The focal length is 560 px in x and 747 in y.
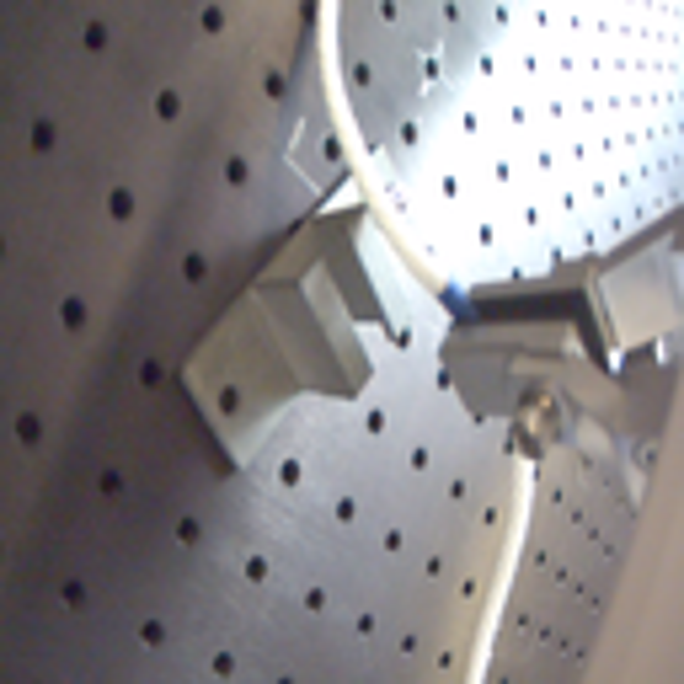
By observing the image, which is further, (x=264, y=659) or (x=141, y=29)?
(x=264, y=659)

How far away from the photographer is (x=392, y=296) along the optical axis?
152 millimetres

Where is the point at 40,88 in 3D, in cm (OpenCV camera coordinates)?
(-7.5, -4.7, 11.8)

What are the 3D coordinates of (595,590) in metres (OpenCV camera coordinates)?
(0.145, 0.107, 0.296)

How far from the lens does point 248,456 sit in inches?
6.03

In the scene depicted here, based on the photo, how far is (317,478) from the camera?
0.567 feet

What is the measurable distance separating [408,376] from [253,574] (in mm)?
73

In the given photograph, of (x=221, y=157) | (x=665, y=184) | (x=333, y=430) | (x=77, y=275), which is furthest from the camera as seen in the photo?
(x=665, y=184)

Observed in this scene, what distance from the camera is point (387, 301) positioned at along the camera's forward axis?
0.495ft

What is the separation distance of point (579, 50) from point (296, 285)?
217 mm

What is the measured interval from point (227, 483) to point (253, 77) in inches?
3.45

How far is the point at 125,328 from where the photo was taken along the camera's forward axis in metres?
0.135

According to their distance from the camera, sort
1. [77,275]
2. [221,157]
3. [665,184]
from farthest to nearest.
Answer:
[665,184], [221,157], [77,275]

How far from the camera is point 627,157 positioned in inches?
11.90

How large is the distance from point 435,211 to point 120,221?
11.3 centimetres

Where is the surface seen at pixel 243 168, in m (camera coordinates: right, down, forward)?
(-0.030, -0.039, 0.158)

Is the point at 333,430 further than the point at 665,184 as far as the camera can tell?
No

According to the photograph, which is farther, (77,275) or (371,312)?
(371,312)

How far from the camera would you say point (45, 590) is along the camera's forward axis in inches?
4.82

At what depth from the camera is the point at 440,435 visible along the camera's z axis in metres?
0.206

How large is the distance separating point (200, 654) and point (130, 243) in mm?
89

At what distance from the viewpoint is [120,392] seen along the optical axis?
0.442ft

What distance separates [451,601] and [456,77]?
6.13 inches
